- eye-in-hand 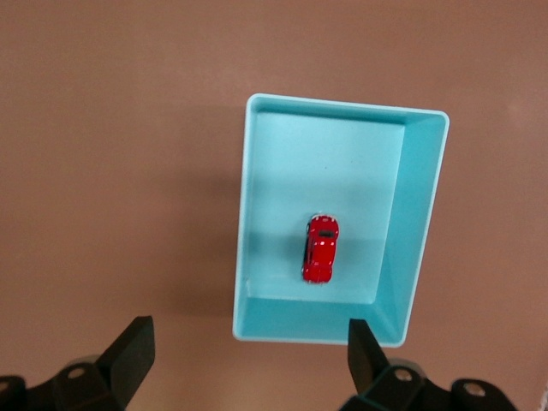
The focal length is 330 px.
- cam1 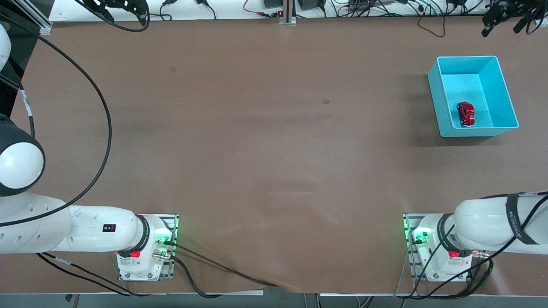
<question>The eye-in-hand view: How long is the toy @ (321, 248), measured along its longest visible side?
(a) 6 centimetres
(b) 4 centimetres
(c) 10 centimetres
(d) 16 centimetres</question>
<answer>c</answer>
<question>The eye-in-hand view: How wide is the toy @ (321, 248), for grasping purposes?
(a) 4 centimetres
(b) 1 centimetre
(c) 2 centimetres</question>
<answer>a</answer>
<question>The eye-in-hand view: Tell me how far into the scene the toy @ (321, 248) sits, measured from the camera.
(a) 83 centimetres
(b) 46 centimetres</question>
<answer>b</answer>
